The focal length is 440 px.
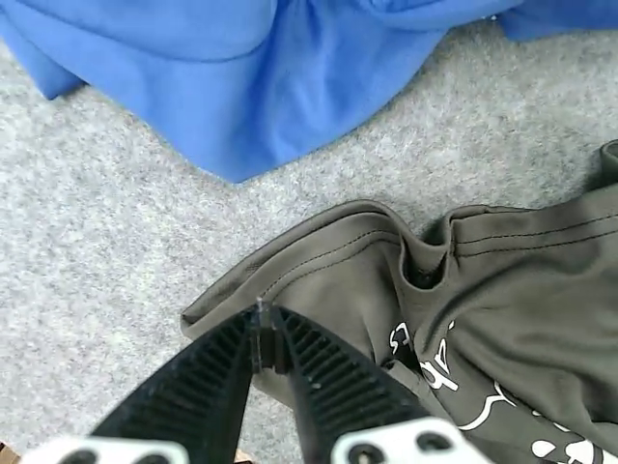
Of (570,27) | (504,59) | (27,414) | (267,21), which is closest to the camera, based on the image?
(267,21)

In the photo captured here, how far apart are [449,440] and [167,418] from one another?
0.164ft

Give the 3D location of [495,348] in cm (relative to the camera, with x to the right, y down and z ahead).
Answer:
(9.7, 5.9, 21.6)

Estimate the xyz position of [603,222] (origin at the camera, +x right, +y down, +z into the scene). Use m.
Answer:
(0.117, -0.002, 0.169)

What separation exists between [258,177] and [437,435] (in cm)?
13.6

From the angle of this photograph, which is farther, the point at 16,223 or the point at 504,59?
the point at 16,223

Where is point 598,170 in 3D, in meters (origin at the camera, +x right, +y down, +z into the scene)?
(0.132, -0.025, 0.193)

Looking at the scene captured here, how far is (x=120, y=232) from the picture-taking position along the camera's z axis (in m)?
0.20

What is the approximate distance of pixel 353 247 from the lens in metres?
0.20

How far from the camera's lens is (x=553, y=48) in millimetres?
174

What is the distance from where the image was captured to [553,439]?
0.21 metres

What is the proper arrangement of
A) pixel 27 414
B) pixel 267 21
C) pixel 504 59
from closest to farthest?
pixel 267 21 → pixel 504 59 → pixel 27 414

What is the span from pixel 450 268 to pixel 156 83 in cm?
13.9

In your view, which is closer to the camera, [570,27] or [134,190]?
[570,27]

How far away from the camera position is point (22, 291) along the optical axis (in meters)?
0.21

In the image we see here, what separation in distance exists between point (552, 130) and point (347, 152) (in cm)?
8.7

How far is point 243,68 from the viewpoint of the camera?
0.447 feet

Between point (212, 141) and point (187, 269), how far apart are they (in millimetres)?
77

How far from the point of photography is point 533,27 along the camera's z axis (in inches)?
6.05

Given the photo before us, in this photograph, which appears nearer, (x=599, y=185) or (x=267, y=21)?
(x=267, y=21)

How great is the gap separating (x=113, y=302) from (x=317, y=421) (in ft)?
0.53

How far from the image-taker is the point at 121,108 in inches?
7.04

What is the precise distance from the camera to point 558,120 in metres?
0.18
